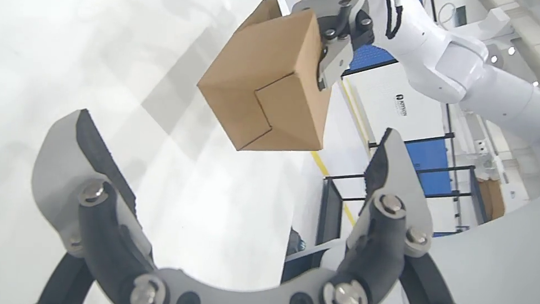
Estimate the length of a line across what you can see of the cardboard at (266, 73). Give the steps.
True span ≈ 8.6 cm
Opposite edges: (205, 73), (317, 73)
Span in pixels = 317 - 205 = 112 px
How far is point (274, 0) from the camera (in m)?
0.302
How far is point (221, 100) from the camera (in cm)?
20.5
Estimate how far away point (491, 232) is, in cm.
40.3
